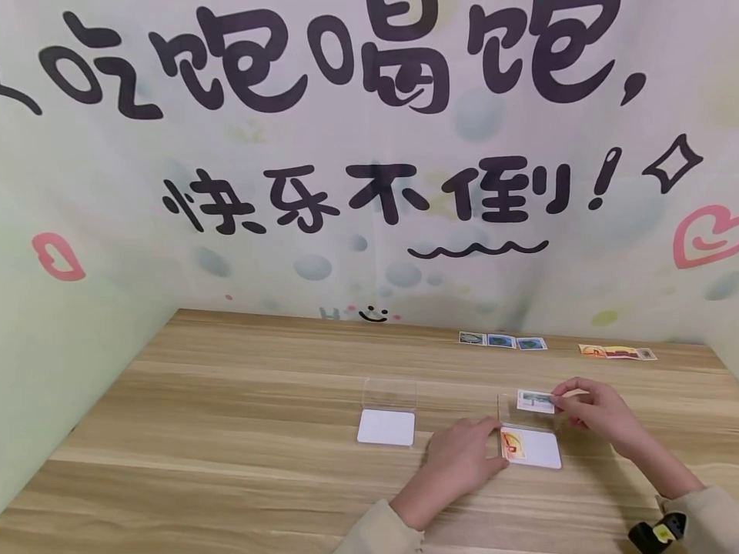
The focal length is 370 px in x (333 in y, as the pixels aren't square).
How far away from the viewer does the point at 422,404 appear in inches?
21.54

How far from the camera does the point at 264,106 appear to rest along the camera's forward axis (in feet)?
1.430

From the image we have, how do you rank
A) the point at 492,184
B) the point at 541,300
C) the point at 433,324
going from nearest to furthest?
the point at 492,184 < the point at 541,300 < the point at 433,324

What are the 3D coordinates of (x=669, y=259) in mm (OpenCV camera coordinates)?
(447, -29, 503)

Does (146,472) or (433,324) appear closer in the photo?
(146,472)

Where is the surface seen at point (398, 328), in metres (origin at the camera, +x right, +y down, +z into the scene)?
(0.055, 0.107, 0.686)

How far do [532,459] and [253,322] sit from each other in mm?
527

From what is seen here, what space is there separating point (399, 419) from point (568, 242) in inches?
14.42

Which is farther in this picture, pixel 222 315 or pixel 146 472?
pixel 222 315

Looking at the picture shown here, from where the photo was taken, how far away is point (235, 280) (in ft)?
2.168

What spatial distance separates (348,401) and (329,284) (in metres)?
0.214

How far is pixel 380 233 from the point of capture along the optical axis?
0.547m

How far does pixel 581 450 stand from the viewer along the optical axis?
48.1 centimetres

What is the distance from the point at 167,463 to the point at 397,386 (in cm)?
31.9

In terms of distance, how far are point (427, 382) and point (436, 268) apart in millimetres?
201

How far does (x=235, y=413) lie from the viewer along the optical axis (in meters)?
0.556

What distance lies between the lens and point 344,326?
2.291ft

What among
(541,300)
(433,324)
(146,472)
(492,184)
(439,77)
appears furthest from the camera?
(433,324)

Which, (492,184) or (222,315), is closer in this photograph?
(492,184)

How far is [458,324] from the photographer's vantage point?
66.6 centimetres

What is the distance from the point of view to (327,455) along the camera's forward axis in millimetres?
494

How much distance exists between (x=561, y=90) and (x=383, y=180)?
0.228 m

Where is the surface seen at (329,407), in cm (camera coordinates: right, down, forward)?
(-5.8, 21.3, 55.4)
